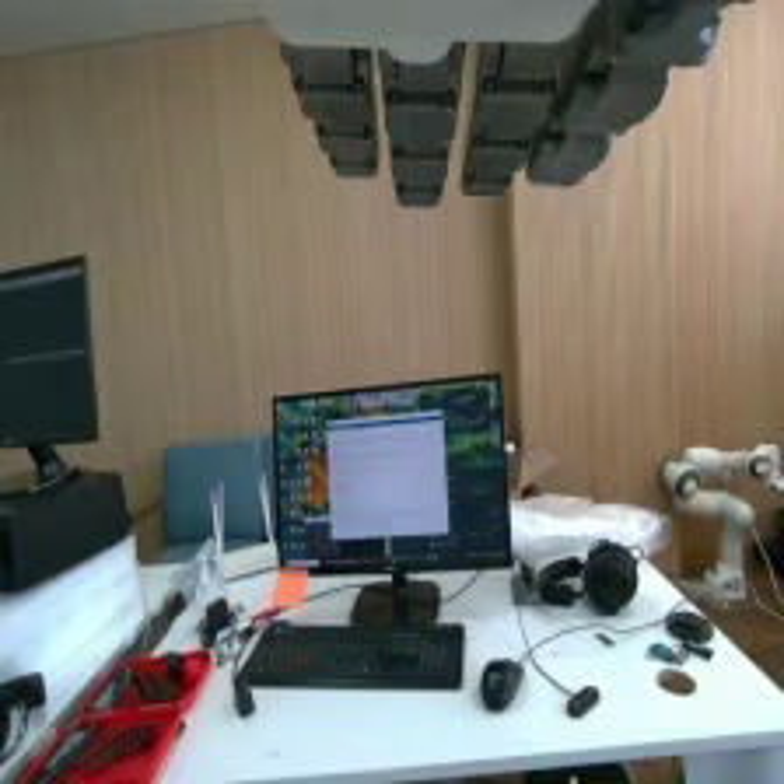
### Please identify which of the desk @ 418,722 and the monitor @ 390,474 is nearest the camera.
Should be the desk.

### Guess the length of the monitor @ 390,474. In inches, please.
I'd put the monitor @ 390,474 at 21.2 in.

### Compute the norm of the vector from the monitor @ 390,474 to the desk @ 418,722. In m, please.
It comes to 0.415 m.

